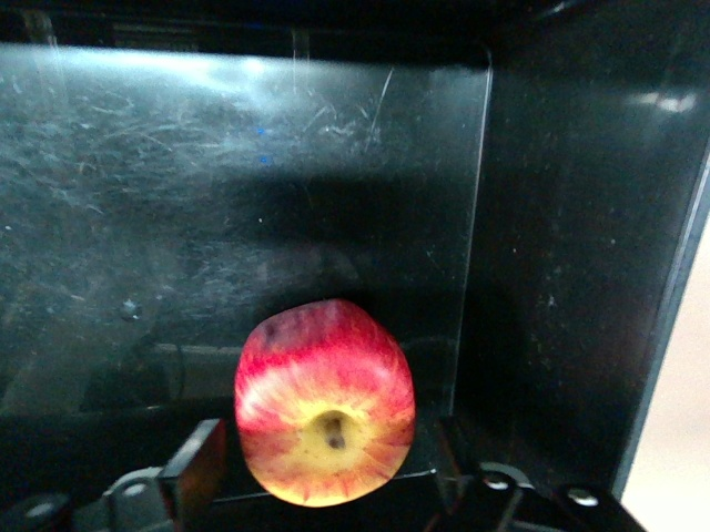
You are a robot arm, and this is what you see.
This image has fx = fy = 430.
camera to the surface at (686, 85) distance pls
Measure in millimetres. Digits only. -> 99
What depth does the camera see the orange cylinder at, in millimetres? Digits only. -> No orange cylinder in view.
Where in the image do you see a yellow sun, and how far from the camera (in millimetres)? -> No yellow sun visible.
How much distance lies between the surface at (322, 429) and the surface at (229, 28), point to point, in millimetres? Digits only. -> 143
